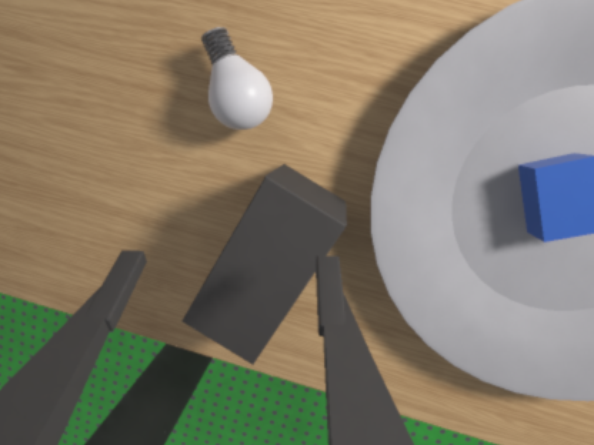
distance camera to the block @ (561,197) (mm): 200
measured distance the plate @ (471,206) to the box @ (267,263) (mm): 133
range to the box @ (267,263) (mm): 192
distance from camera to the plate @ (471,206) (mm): 227
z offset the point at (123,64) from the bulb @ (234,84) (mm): 41
